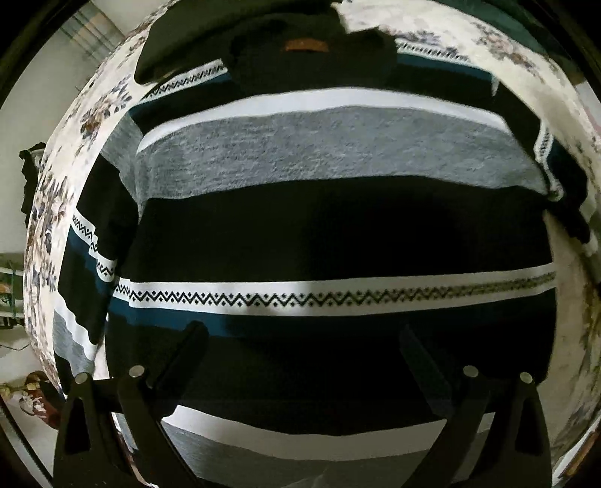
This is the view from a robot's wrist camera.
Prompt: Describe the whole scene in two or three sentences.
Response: A long-sleeved striped sweater in black, grey, white and dark blue is spread out on a pale floral fabric surface. Dark green fabric lies near its collar, and part of a cluttered room shows at the left edge. Two black gripper fingers reach in from the bottom of the view.

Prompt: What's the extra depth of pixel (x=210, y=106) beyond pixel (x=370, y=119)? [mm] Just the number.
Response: 27

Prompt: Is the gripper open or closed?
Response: The gripper is open.

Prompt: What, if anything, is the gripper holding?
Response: Nothing

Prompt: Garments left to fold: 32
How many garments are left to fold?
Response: 32 garments

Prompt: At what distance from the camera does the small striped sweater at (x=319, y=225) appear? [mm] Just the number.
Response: 151

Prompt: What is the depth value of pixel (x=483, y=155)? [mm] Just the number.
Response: 126

